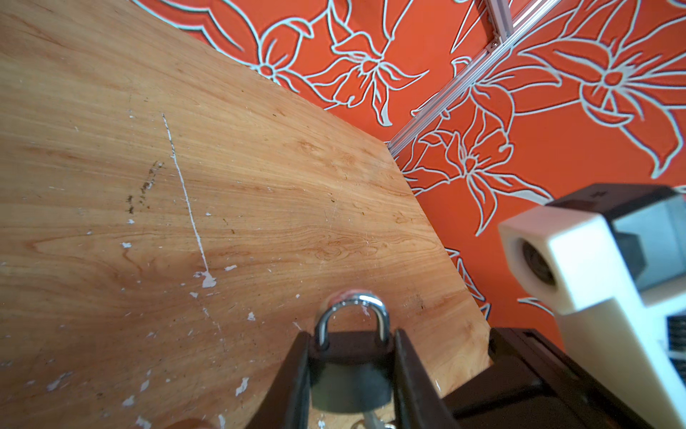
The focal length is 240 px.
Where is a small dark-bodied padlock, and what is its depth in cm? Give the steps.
Pixel: (351, 358)
Opposite edges: (308, 353), (393, 350)
Size in pixels = sqrt((393 - 308)^2 + (353 - 350)^2) = 85 px
Real size ≈ 2.8 cm
Depth = focal length * real size / size in pixels = 240 * 2.8 / 85 = 7.9 cm
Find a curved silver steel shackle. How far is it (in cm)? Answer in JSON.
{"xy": [356, 297], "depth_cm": 7.7}
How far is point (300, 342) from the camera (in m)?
0.083
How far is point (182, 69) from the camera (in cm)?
30.6
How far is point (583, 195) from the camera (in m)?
0.097
